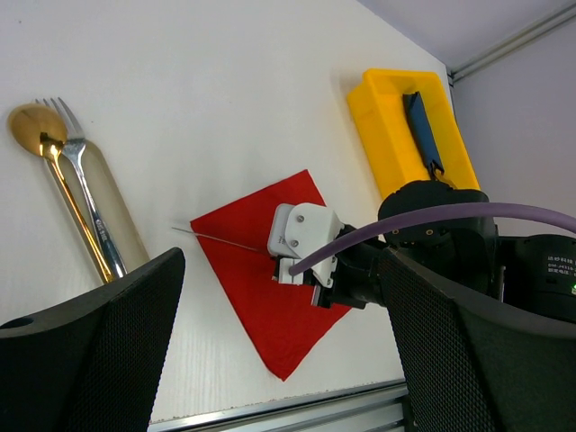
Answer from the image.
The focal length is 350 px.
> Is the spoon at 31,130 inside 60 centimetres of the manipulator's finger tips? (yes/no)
yes
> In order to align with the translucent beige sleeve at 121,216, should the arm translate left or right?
left
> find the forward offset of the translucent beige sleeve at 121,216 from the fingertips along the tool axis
roughly 13.3 centimetres
